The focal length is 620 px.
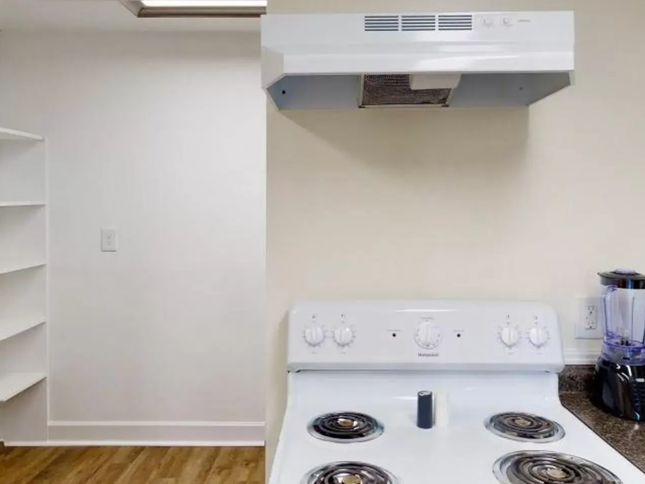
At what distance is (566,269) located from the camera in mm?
1758

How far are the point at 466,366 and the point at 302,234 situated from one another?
59 cm

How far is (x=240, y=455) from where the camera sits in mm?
3412

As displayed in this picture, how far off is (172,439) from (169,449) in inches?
3.0

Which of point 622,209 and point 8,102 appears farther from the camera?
point 8,102

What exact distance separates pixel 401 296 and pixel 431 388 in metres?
0.29

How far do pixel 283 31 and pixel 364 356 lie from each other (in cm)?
81

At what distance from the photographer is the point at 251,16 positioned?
322cm

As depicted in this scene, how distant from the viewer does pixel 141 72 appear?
3.55 metres

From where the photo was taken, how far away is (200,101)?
356 centimetres

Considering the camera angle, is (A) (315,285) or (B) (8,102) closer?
(A) (315,285)

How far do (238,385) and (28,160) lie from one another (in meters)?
1.71

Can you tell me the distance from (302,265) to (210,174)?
1899mm

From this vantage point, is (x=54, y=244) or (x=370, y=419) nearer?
(x=370, y=419)

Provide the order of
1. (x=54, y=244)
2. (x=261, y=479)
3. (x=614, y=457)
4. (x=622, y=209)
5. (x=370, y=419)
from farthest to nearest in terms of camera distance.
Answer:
(x=54, y=244), (x=261, y=479), (x=622, y=209), (x=370, y=419), (x=614, y=457)

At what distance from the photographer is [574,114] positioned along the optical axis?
5.81 feet

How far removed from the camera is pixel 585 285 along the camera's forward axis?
1.75 m

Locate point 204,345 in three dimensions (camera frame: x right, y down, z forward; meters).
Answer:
(-0.68, 0.61, 3.57)

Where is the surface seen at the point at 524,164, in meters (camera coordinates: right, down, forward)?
(0.58, -0.21, 1.78)

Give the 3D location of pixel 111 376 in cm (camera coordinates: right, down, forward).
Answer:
(-122, 79, 357)

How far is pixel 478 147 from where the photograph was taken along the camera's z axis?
1786 millimetres

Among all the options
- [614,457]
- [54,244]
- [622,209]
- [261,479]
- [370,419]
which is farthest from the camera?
[54,244]

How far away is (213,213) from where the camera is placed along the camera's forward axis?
3566 millimetres
